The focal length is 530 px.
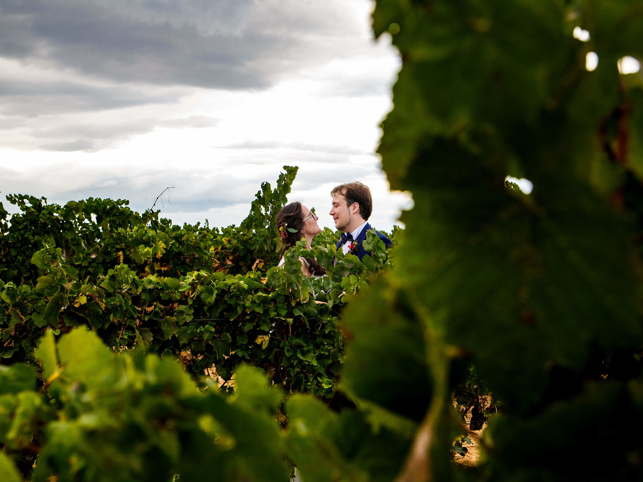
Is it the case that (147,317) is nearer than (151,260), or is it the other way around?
(147,317)

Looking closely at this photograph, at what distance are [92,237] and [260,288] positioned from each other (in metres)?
6.93

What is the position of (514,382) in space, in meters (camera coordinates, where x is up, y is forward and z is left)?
(-0.15, 0.55, -0.20)

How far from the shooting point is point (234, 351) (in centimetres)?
474

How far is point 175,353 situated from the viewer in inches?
190

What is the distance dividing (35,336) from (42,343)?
4.41 m

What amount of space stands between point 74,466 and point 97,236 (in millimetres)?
10699

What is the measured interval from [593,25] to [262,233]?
8.80 meters

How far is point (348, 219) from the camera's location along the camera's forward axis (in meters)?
8.42

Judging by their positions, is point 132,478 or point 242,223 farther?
point 242,223

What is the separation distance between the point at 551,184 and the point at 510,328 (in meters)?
0.14

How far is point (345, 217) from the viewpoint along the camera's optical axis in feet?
27.5

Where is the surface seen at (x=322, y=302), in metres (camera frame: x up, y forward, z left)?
(-0.55, 4.78, -0.01)

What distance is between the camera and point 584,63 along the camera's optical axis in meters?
0.53

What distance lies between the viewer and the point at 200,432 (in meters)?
0.61

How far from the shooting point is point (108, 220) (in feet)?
34.5

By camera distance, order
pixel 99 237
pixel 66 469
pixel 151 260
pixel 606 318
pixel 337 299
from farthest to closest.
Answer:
pixel 99 237
pixel 151 260
pixel 337 299
pixel 66 469
pixel 606 318

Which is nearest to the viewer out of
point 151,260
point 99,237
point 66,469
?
point 66,469

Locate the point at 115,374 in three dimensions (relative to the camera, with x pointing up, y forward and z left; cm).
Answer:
(-15, 61, 23)

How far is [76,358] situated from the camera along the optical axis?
74 cm

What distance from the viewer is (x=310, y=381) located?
15.2ft

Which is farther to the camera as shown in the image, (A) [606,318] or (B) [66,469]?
(B) [66,469]

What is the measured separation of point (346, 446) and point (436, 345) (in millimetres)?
225
